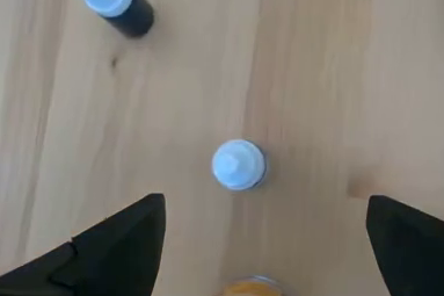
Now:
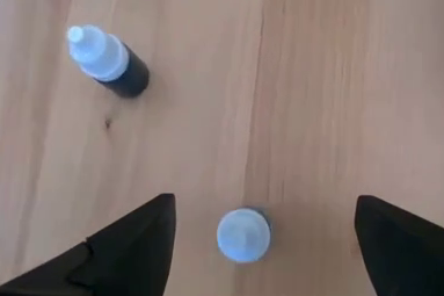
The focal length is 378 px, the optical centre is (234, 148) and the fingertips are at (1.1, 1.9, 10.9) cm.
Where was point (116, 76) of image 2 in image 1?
[119, 12]
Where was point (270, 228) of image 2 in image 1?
[265, 160]
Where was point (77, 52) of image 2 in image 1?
out of view
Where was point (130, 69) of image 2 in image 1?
[134, 5]
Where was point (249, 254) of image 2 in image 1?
[242, 181]
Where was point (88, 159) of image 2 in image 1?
[95, 97]
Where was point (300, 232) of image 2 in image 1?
[297, 168]
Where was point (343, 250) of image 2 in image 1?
[339, 188]
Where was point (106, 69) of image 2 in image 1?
[108, 3]
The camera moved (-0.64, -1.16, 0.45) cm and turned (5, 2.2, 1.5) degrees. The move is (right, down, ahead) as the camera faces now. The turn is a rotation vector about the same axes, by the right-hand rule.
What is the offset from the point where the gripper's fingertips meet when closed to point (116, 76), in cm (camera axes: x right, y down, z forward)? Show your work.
Same point in image 1: (119, 12)
Lens distortion: small
Without the rotation = (119, 12) rotated by (-5, -2.2, -1.5) degrees = (103, 50)
Parallax in y = 50 − 76 = -26 px
Pixels from centre = 50 − 148 = -98 px
Depth = (focal length × move down − pixels from centre × move ahead) / parallax = (378 × (-1.16) − (-98) × 0.45) / (-26) = (-438.48 − (-44.1)) / (-26) = -394.38 / (-26) = 15.2 cm
Right of the camera = (x − centre x) × depth / focal length = (116 − 234) × 15.2 / 378 = -4.7 cm
Down from the camera = (y − centre y) × depth / focal length = (76 − 148) × 15.2 / 378 = -2.9 cm
Offset = (right, down, depth) − fingertips = (-4.7, -2.9, 15.2) − (1.1, 1.9, 10.9) = (-5.8, -4.8, 4.3) cm
Between the fingers? no
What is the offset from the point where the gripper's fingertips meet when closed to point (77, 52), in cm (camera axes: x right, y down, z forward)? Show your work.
Same point in image 1: out of view, so can't triangulate
Depth by eye ≈ 13.2 cm
Right of the camera = (x − centre x) × depth / focal length = (77 − 234) × 13.2 / 378 = -5.5 cm
Down from the camera = (y − centre y) × depth / focal length = (52 − 148) × 13.2 / 378 = -3.4 cm
Offset = (right, down, depth) − fingertips = (-5.5, -3.4, 13.2) − (1.1, 1.9, 10.9) = (-6.6, -5.3, 2.3) cm
Between the fingers? no
